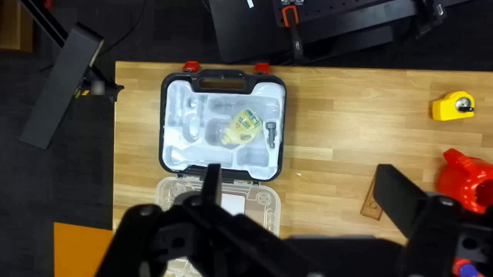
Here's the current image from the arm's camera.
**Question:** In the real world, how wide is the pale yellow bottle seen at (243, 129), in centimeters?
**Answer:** 6.1 centimeters

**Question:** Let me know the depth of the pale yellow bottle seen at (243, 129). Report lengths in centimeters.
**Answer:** 59.9 centimeters

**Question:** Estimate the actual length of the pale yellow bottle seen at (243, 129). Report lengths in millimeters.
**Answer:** 87 millimeters

